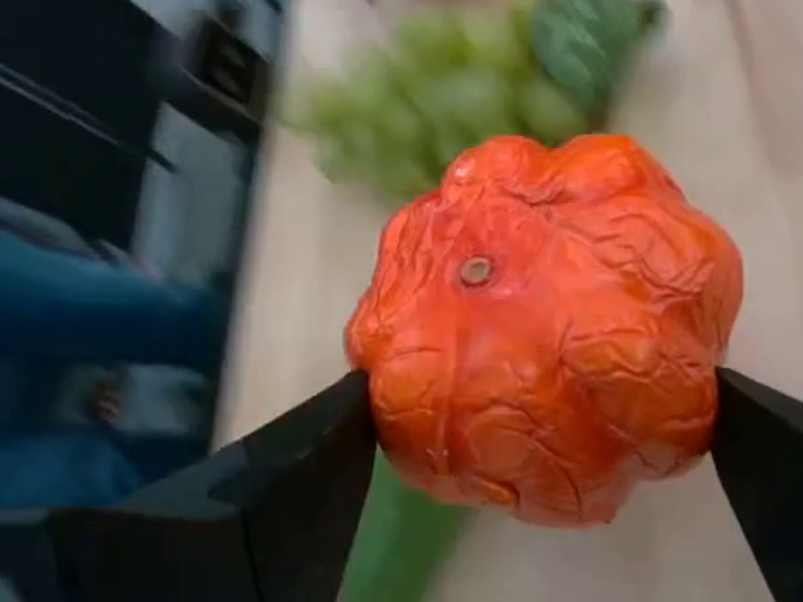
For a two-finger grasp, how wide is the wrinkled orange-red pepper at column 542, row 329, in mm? 67
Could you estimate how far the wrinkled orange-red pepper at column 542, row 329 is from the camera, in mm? 91
